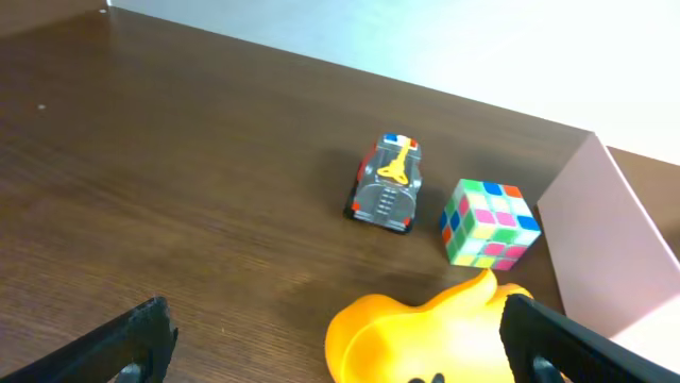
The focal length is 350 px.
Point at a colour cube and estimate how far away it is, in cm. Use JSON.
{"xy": [490, 228], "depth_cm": 27.6}
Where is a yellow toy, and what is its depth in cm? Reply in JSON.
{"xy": [395, 344], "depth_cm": 18.7}
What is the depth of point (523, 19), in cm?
50.5
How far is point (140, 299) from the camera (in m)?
0.24
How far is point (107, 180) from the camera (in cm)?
31.6
